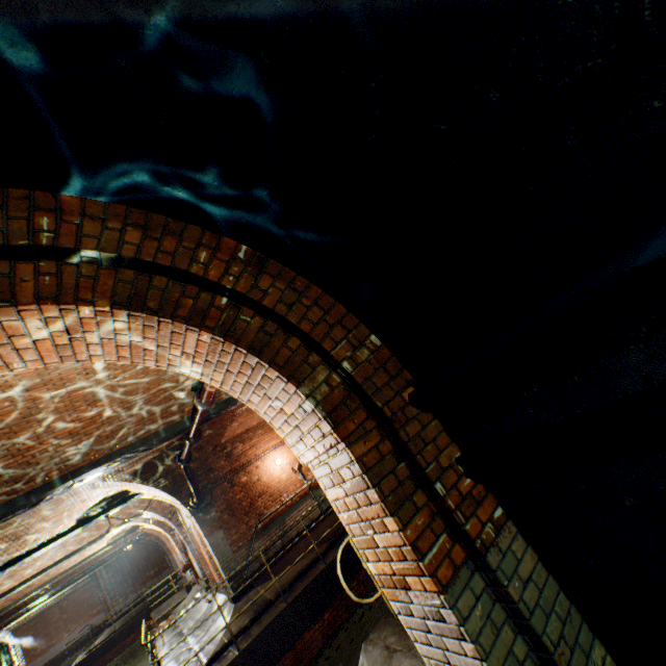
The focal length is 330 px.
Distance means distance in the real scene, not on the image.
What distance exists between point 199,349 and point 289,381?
68 cm

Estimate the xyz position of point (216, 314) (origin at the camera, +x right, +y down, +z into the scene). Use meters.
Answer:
(-0.76, -0.12, 2.18)

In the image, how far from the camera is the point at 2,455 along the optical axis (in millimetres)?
4301

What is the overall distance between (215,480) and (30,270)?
33.8 ft

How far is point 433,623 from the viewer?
6.70 feet

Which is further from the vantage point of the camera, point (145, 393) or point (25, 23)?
point (145, 393)

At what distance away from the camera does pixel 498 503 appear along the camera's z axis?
2.19m

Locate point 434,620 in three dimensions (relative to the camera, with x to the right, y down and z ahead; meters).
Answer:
(0.62, 1.75, 2.02)

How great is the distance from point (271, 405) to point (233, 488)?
971cm

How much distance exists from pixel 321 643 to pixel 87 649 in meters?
29.5

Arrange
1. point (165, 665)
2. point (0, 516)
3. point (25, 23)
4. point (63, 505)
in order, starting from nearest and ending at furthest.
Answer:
point (25, 23), point (0, 516), point (63, 505), point (165, 665)

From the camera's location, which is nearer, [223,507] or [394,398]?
[394,398]

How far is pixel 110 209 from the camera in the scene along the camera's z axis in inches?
81.7

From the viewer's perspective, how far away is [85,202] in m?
2.02

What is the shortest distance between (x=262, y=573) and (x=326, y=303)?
413 inches

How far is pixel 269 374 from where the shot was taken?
2.24 meters

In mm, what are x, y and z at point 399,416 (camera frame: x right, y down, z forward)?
(440, 558, 2217)

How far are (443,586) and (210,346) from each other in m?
2.02

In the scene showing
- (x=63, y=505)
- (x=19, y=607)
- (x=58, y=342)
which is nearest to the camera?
(x=58, y=342)

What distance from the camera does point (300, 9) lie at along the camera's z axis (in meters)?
1.39

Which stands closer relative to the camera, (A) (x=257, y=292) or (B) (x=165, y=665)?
(A) (x=257, y=292)

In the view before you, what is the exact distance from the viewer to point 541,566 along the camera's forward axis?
207 centimetres

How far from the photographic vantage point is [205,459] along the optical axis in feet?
32.8
